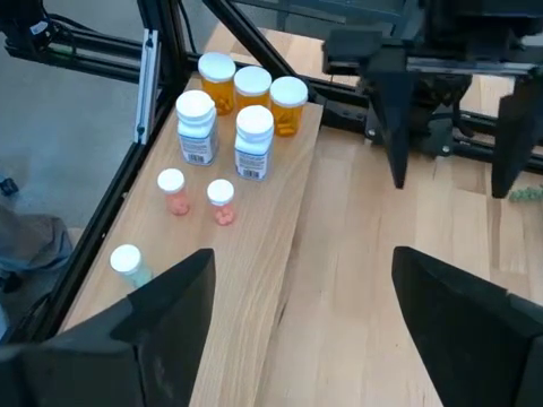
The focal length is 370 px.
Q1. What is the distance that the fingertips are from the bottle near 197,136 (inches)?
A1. 12.6 inches

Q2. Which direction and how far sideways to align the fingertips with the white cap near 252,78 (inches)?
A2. left by 1.4 inches

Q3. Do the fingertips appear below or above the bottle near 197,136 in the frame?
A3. below

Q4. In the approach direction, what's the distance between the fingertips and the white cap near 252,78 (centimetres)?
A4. 36.8 centimetres

